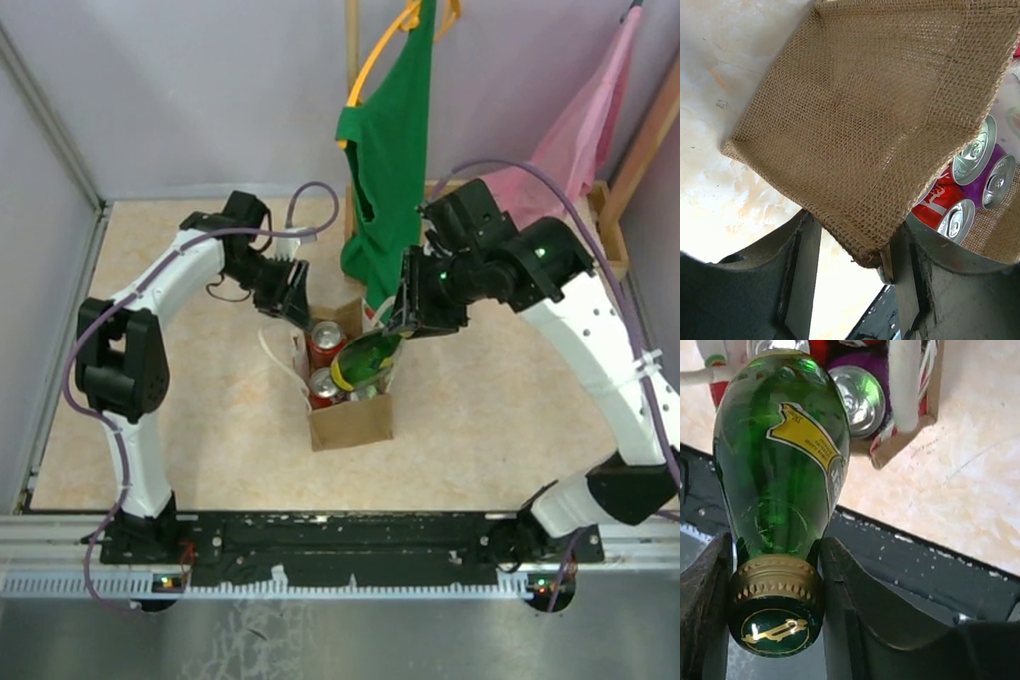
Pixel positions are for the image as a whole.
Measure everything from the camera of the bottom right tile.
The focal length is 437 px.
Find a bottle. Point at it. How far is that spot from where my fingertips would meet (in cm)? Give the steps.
Where the fingertips would meet: at (781, 537), depth ≈ 14.9 cm
Bottle: at (780, 452), depth ≈ 15.0 cm
Ahead = object depth - fingertip depth = 15.0 - 14.9 = 0.1 cm
Right of the fingertips ≈ 0.0 cm
Down from the fingertips ≈ -2.9 cm
Distance = √(ahead² + right² + down²) = √(0.1² + 0.0² + (-2.9)²) = 2.9 cm
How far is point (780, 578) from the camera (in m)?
0.117
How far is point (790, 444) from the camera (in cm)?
15.2
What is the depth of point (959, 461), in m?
0.408
